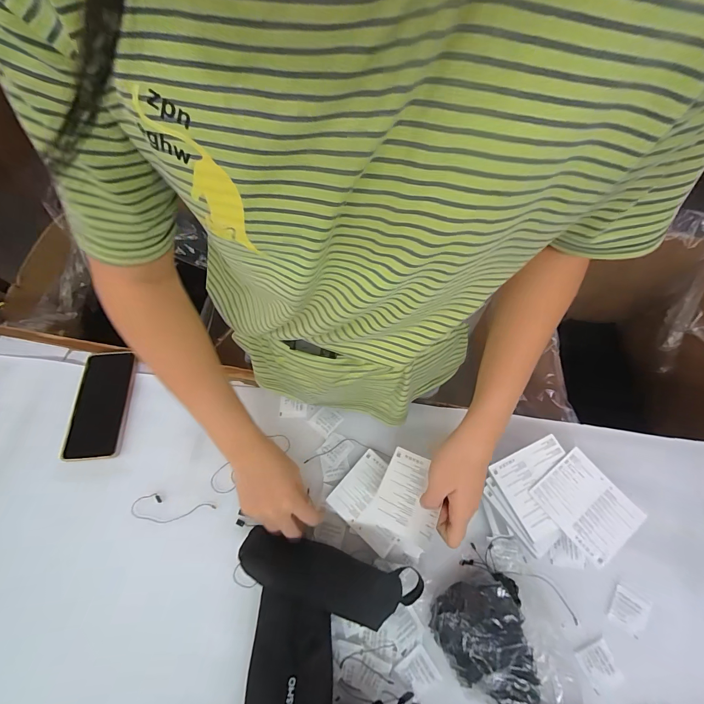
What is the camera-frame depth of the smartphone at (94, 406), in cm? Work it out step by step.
Edge pixels: (111, 352), (88, 459)
Physical size parallel to the image plane ≈ 16.8 cm
Apparent size = √((111 − 88)² + (459 − 352)²) = 109 px
Focal length ≈ 340 px
Depth = focal length × physical size ÷ apparent size = 340 × 16.8 ÷ 109 = 52.4 cm
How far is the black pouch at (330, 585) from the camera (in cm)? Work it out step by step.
Edge pixels: (239, 550), (416, 601)
Physical size parallel to the image plane ≈ 21.3 cm
Apparent size = √((416 − 239)² + (601 − 550)²) = 184 px
Depth = focal length × physical size ÷ apparent size = 340 × 21.3 ÷ 184 = 39.4 cm
